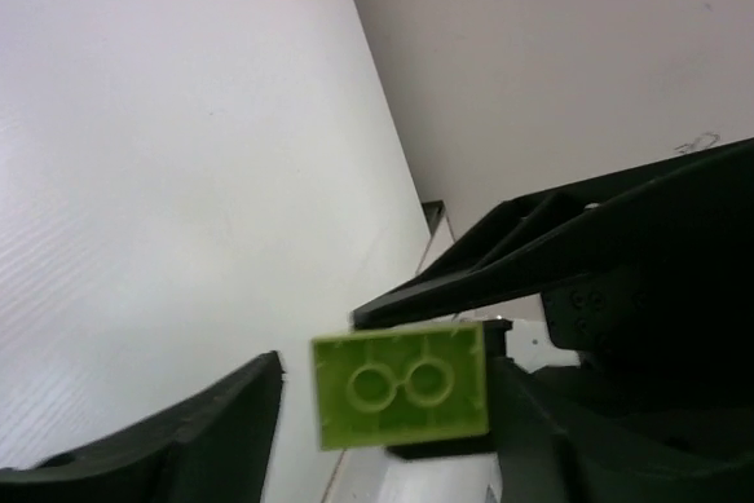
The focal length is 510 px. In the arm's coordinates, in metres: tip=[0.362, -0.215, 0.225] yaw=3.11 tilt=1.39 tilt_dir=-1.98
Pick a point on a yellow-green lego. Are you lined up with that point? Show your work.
Yellow-green lego: pixel (392, 385)
Going straight down, the gripper lands at: (381, 364)
Offset right in the image ≈ -0.004 m
Offset up in the image ≈ -0.006 m
Image right, in the arm's axes = (cos(yaw), sin(yaw)) = (cos(3.11), sin(3.11)) = (-1.000, 0.032)
Image up, in the arm's axes = (-sin(yaw), cos(yaw)) = (-0.032, -1.000)
Move = offset right × image right + offset up × image up = -0.004 × (-1.000, 0.032) + (-0.006) × (-0.032, -1.000) = (0.004, 0.006) m
New position = tip + move = (0.362, -0.215) + (0.004, 0.006) = (0.366, -0.209) m
Distance to move = √(0.004² + 0.006²) = 0.007 m
Lined up (within 0.02 m)? 0.007 < 0.02, so yes
